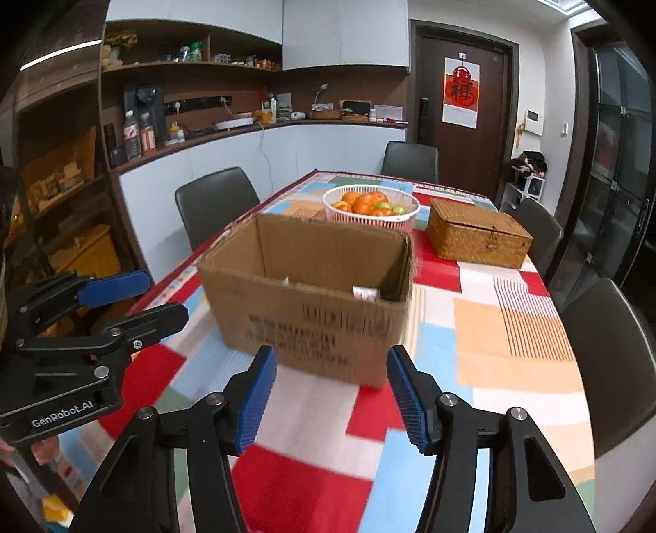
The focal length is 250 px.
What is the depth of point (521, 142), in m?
1.47
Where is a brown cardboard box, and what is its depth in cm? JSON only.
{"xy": [320, 330], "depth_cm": 25.0}
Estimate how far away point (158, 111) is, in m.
0.92
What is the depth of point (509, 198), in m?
1.74
